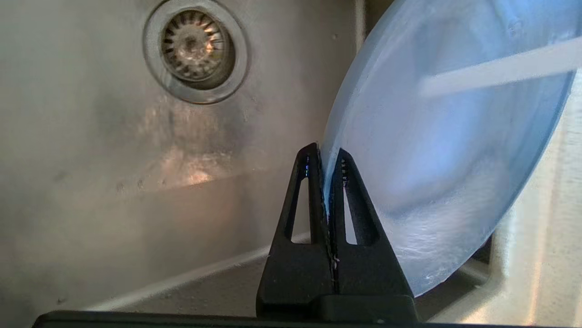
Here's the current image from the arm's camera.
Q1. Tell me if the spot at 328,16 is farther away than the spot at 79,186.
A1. Yep

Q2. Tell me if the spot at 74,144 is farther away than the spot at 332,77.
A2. Nope

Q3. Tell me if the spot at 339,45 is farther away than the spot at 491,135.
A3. Yep

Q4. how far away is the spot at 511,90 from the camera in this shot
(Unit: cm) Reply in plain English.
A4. It's about 20.5 cm away.

